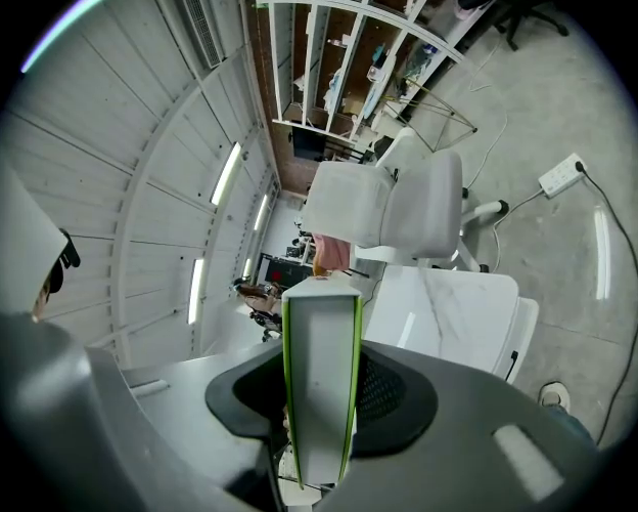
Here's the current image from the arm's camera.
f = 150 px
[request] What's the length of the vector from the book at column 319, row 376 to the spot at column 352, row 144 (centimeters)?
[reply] 381 centimetres
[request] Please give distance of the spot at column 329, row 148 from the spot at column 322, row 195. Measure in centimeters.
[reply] 310 centimetres
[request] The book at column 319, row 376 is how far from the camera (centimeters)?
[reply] 7 centimetres
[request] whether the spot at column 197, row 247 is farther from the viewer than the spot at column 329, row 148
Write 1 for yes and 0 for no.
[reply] 0
